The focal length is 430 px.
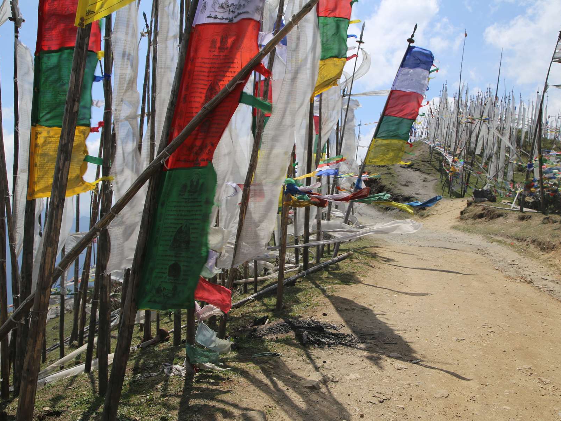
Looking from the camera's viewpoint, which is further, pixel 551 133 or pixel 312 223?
pixel 551 133

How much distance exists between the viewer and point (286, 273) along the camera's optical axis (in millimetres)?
7628

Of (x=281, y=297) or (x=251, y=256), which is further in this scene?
(x=281, y=297)

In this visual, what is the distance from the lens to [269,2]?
19.4ft

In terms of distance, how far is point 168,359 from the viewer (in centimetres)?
438

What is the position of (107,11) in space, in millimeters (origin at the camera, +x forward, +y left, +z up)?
(2579, 1025, 1184)

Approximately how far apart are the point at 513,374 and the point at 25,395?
388 cm

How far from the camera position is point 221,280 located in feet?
16.1

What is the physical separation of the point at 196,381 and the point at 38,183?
213 cm

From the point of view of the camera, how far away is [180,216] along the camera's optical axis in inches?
109

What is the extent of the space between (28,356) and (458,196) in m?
21.8

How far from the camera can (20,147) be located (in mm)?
4275

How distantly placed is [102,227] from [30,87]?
256 centimetres

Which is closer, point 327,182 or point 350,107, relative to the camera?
point 327,182

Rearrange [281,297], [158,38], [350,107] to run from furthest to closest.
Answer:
1. [350,107]
2. [281,297]
3. [158,38]

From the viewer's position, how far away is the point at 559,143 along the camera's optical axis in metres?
34.6

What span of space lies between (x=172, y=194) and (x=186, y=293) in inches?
25.4

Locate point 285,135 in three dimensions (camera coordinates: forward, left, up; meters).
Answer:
(4.00, -0.05, 0.69)

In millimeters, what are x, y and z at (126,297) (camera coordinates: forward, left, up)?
(2890, 1026, -578)

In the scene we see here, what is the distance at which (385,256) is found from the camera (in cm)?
945

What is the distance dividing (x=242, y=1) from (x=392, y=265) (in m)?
6.55

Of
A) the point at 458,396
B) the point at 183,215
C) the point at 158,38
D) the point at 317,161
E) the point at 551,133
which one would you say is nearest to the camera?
the point at 183,215

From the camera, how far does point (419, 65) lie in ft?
25.4
